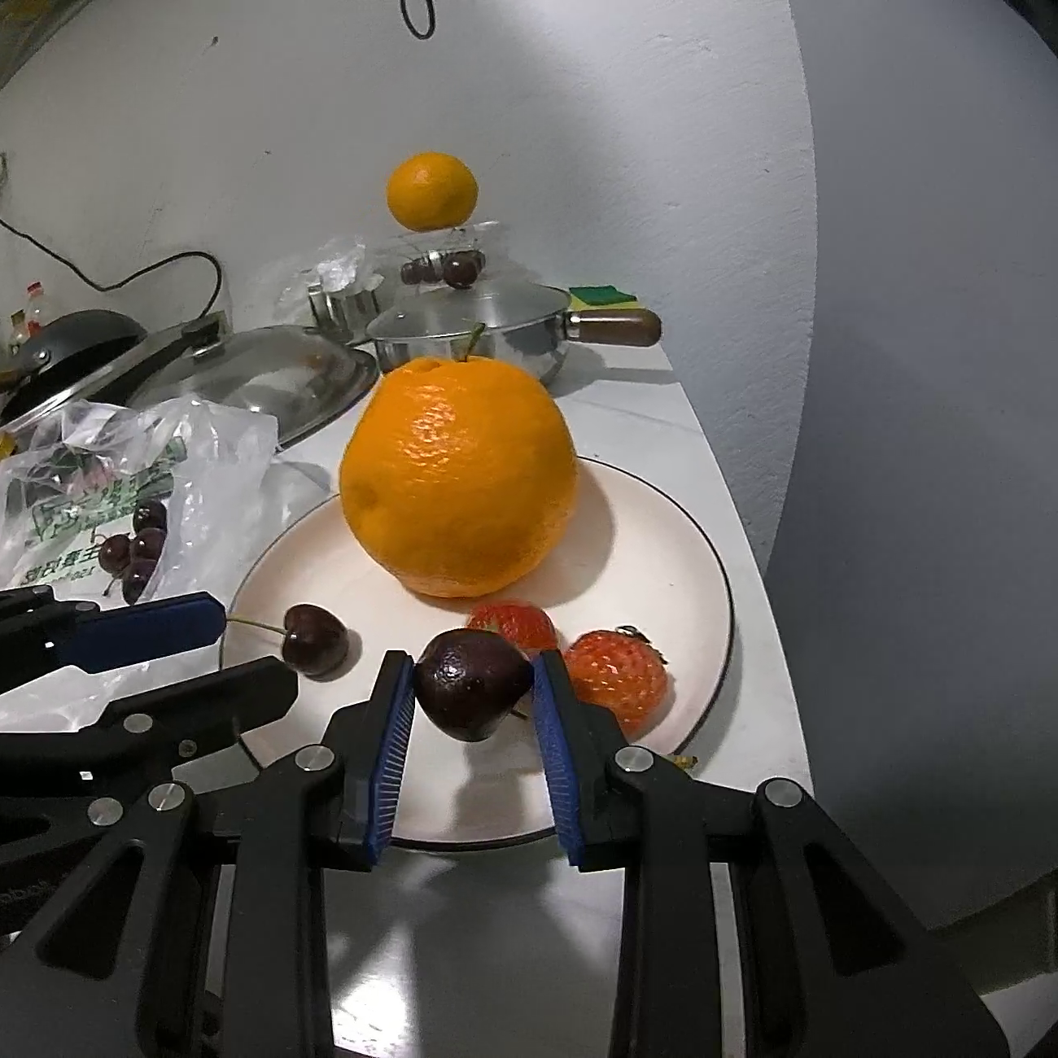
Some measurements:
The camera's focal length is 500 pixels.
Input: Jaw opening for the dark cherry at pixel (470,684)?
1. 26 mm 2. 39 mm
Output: 1.
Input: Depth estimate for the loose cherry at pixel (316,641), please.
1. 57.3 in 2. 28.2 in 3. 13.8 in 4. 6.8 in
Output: 4.
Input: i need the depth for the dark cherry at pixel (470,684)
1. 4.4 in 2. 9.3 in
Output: 1.
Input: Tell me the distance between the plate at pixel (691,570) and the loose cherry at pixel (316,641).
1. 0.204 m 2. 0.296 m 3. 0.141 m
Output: 3.
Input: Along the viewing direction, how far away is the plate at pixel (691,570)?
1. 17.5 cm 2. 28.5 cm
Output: 1.
